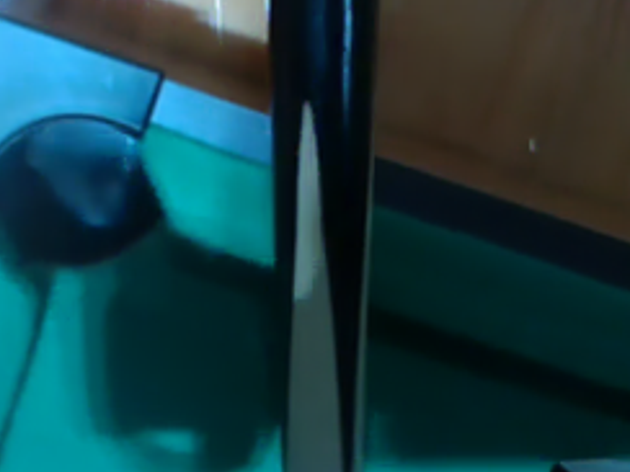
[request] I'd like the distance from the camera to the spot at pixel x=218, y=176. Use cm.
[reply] 21.8
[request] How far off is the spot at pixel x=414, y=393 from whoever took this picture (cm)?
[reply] 25.2
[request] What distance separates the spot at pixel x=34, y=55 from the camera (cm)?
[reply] 20.7
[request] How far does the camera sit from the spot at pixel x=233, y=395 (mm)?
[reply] 247
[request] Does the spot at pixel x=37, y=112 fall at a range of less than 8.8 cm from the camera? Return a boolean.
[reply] False
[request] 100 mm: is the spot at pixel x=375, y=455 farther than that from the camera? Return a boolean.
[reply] True
